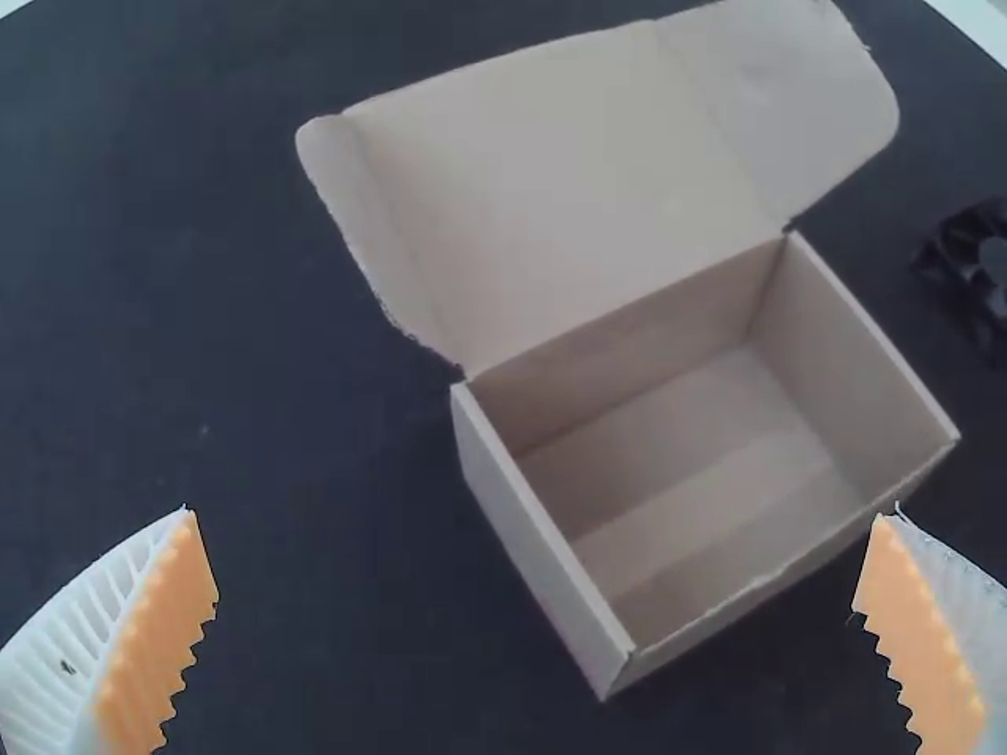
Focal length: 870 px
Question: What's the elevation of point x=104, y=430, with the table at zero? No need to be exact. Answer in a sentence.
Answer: It's 0.00 m up.

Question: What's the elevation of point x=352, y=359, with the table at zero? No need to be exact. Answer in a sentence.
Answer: Its height is 0.00 m.

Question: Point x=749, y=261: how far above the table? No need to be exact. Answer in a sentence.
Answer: Its height is 0.08 m.

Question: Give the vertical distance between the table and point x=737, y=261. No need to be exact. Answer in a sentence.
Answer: Its height is 0.08 m.

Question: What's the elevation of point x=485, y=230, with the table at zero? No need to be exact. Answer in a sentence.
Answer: Its height is 0.11 m.

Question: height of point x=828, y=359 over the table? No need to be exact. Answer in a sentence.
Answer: It's 0.05 m up.

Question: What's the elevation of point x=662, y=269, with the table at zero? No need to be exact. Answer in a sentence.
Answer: It's 0.09 m up.

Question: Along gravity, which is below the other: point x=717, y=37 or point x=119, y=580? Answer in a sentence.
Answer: Point x=717, y=37 is lower.

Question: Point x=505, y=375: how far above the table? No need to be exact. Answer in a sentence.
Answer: It's 0.08 m up.

